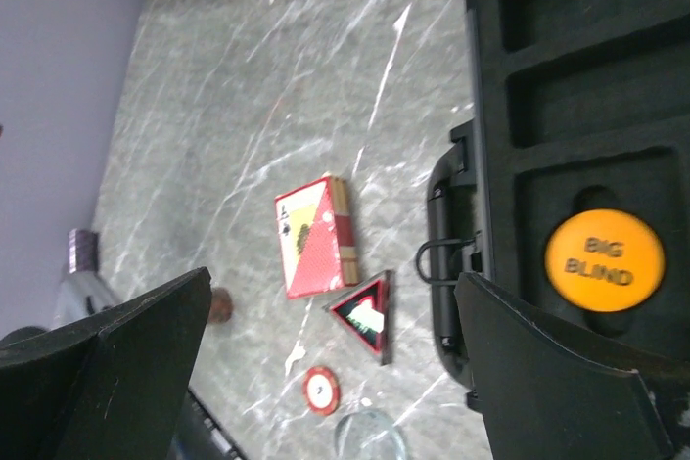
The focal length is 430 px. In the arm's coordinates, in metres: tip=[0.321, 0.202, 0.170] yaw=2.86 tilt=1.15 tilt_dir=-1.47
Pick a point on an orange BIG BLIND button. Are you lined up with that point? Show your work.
Orange BIG BLIND button: at (604, 253)
Spot straight below the gripper: (500, 281)
Gap right in the image ≈ 0.065 m
Gap up in the image ≈ 0.013 m
Image right, in the arm's axes = (cos(yaw), sin(yaw)) = (cos(2.86), sin(2.86)) = (-0.961, 0.278)
Image up, in the arm's axes = (-sin(yaw), cos(yaw)) = (-0.278, -0.961)
Move = gap right · image right + gap up · image up = 0.065 · (-0.961, 0.278) + 0.013 · (-0.278, -0.961) = (-0.066, 0.006) m
New position = tip + move = (0.321, 0.202) + (-0.066, 0.006) = (0.255, 0.208) m
Length of the move = √((-0.066)² + 0.006²) = 0.066 m
Lined up (within 0.02 m)? 0.066 ≥ 0.02, so no
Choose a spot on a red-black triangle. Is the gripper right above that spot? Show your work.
Red-black triangle: at (367, 297)
Spot straight below the gripper: (500, 281)
Gap right in the image ≈ -0.100 m
Gap up in the image ≈ -0.011 m
Image right, in the arm's axes = (cos(yaw), sin(yaw)) = (cos(2.86), sin(2.86)) = (-0.961, 0.278)
Image up, in the arm's axes = (-sin(yaw), cos(yaw)) = (-0.278, -0.961)
Move = gap right · image right + gap up · image up = -0.100 · (-0.961, 0.278) + (-0.011) · (-0.278, -0.961) = (0.099, -0.017) m
New position = tip + move = (0.321, 0.202) + (0.099, -0.017) = (0.420, 0.185) m
Length of the move = √(0.099² + (-0.017)²) = 0.100 m
Lined up (within 0.02 m)? 0.100 ≥ 0.02, so no
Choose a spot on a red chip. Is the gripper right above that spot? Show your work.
Red chip: at (321, 390)
Spot straight below the gripper: (500, 281)
Gap right in the image ≈ -0.154 m
Gap up in the image ≈ -0.089 m
Image right, in the arm's axes = (cos(yaw), sin(yaw)) = (cos(2.86), sin(2.86)) = (-0.961, 0.278)
Image up, in the arm's axes = (-sin(yaw), cos(yaw)) = (-0.278, -0.961)
Move = gap right · image right + gap up · image up = -0.154 · (-0.961, 0.278) + (-0.089) · (-0.278, -0.961) = (0.173, 0.043) m
New position = tip + move = (0.321, 0.202) + (0.173, 0.043) = (0.494, 0.245) m
Length of the move = √(0.173² + 0.043²) = 0.178 m
Lined up (within 0.02 m)? 0.178 ≥ 0.02, so no
